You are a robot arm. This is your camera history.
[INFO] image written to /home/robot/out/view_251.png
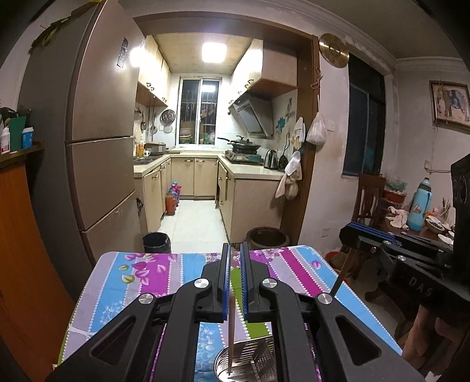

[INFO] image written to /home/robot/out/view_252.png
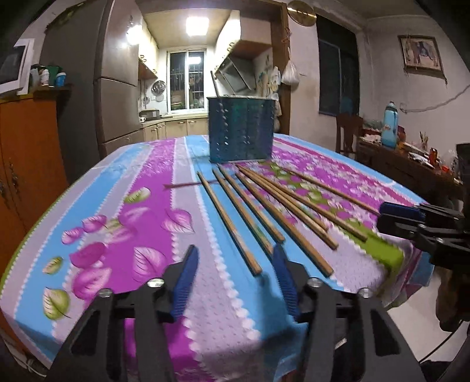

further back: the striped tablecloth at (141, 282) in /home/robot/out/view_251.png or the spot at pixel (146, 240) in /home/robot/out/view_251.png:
The spot at pixel (146, 240) in /home/robot/out/view_251.png.
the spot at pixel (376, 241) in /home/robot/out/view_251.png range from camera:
0.4 ft.
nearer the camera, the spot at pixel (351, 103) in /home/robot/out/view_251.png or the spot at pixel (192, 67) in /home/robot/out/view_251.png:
The spot at pixel (351, 103) in /home/robot/out/view_251.png.
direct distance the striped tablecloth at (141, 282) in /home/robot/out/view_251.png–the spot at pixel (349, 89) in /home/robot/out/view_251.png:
6.7 ft.
